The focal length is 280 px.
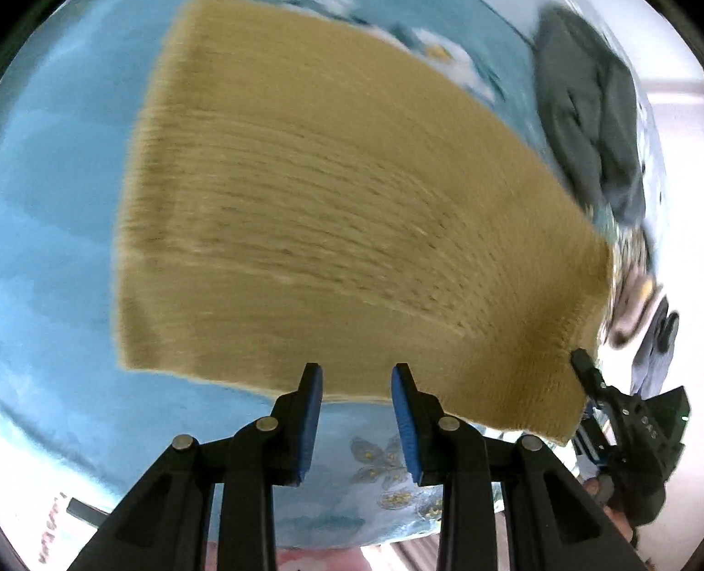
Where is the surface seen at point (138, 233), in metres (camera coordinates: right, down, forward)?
(-0.110, -0.028, 0.113)

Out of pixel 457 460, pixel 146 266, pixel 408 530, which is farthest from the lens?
pixel 408 530

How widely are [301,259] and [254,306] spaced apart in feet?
0.115

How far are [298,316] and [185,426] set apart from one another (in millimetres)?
112

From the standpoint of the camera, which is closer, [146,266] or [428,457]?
[428,457]

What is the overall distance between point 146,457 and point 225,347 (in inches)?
4.86

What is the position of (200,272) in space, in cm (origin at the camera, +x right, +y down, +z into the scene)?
(-7.7, -0.7, 12.7)

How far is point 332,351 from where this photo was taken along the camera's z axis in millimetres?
158

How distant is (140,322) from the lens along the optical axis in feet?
0.394

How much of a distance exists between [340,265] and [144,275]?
0.353 ft

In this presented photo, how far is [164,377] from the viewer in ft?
0.460

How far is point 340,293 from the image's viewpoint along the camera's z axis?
15.2cm

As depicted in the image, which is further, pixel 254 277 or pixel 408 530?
pixel 408 530

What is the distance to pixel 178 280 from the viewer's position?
0.125 m

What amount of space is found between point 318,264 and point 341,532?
0.251 m

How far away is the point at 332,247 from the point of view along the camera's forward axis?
147 millimetres

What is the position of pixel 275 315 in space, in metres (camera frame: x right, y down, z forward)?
(-0.040, 0.016, 0.144)

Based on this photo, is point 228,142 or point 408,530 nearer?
point 228,142

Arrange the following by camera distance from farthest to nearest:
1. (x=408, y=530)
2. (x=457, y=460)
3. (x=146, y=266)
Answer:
(x=408, y=530) → (x=146, y=266) → (x=457, y=460)

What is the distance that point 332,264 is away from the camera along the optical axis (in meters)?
0.149

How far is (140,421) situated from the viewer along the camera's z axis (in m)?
0.134

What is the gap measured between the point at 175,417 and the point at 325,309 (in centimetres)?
12.5

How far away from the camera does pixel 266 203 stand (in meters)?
0.133
